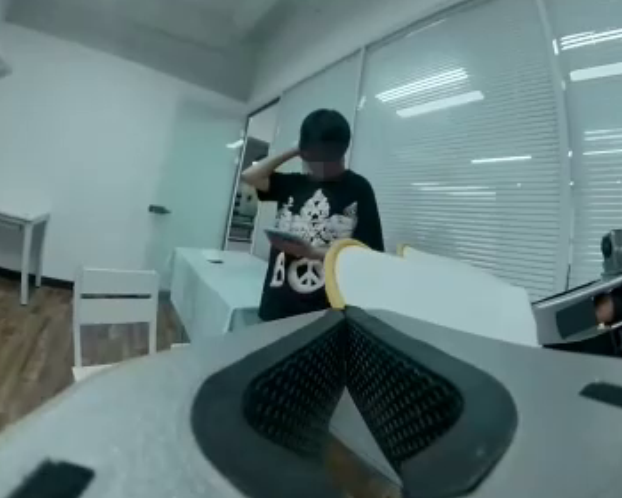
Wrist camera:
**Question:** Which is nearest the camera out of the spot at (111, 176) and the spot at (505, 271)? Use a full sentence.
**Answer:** Comparing the spot at (111, 176) and the spot at (505, 271), the smaller distance from the camera belongs to the spot at (505, 271).

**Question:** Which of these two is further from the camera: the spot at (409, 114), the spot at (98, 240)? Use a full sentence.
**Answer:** Between the spot at (409, 114) and the spot at (98, 240), the greater distance from the camera belongs to the spot at (98, 240).

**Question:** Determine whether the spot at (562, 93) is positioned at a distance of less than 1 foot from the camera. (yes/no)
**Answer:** no

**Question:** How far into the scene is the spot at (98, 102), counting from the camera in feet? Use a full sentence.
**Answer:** From where the picture was taken, the spot at (98, 102) is about 6.7 feet away.

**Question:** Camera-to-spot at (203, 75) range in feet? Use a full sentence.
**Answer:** From the viewpoint of this photo, the spot at (203, 75) is 8.4 feet away.

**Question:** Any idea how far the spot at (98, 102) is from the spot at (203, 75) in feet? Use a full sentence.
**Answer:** The segment joining the spot at (98, 102) and the spot at (203, 75) has a length of 3.9 feet.

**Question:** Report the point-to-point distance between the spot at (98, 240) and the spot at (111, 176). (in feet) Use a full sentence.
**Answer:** As the crow flies, the spot at (98, 240) to the spot at (111, 176) is 2.1 feet.

